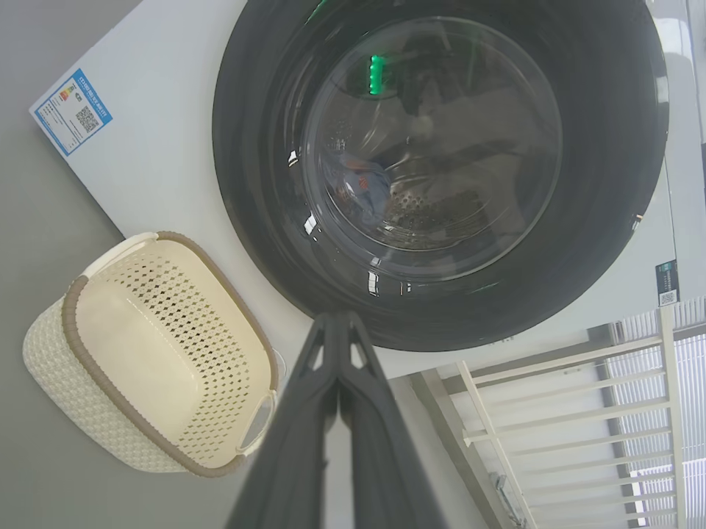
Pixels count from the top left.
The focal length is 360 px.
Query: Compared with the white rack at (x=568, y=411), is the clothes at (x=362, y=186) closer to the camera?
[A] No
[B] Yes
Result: B
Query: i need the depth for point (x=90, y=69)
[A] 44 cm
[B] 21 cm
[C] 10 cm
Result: A
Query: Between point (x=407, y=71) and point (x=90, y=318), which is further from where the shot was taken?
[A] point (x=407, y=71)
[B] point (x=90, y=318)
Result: B
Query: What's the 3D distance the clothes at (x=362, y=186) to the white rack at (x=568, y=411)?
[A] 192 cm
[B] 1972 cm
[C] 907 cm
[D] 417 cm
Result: A
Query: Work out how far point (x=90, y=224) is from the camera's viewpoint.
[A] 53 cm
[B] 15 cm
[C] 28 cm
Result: A
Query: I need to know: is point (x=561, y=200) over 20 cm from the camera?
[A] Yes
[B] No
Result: A
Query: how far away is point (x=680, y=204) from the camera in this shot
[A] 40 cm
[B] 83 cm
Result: A
